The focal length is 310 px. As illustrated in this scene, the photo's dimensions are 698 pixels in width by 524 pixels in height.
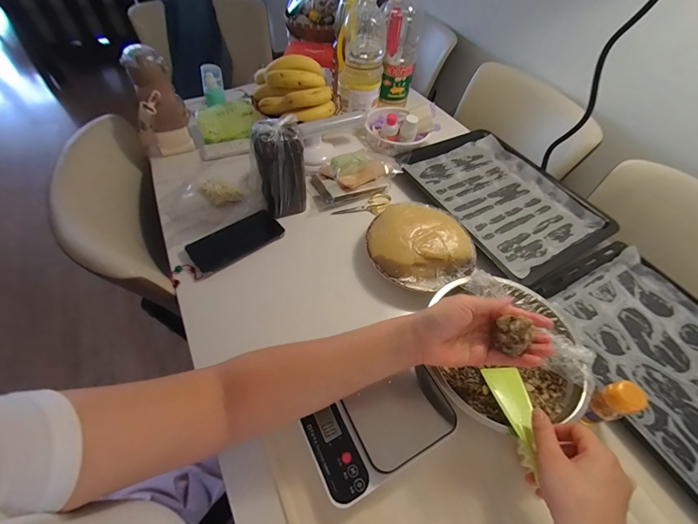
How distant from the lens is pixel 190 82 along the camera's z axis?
1.010 m

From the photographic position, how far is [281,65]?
0.638m

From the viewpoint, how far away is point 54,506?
8.05 inches

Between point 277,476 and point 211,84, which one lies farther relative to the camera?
point 211,84

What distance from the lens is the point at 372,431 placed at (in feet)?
1.261

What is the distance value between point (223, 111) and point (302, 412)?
64.5 cm

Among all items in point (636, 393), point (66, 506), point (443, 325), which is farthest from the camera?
point (636, 393)

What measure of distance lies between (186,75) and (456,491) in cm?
124.4

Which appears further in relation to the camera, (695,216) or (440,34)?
(440,34)

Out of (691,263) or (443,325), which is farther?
(691,263)

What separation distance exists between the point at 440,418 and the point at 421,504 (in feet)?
0.312

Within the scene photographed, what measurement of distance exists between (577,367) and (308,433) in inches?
13.83

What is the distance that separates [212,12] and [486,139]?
35.01 inches

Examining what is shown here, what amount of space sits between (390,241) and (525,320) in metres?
0.242

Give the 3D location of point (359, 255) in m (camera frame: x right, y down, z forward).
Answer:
(0.018, -0.011, 0.580)

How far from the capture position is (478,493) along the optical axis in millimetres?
376

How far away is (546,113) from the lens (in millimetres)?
1041

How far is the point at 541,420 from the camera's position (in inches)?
13.05

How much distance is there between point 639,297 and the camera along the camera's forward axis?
56.4 cm

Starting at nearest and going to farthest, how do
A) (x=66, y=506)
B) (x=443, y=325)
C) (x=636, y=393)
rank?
(x=66, y=506), (x=443, y=325), (x=636, y=393)

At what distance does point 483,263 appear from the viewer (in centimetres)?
54.9

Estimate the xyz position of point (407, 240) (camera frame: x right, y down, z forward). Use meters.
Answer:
(0.098, -0.037, 0.526)

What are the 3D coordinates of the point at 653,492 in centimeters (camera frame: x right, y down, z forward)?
(39.7, 30.0, 41.1)
